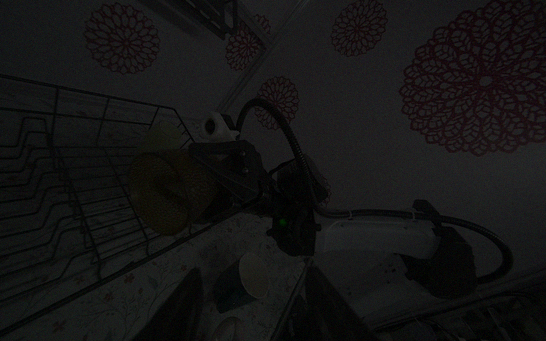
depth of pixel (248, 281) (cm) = 40
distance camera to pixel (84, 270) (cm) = 31
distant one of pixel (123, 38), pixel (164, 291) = pixel (123, 38)
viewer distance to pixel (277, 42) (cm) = 76
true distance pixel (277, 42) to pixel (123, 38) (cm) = 53
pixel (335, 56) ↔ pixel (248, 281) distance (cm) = 73
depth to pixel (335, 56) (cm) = 68
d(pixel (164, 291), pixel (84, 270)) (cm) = 13
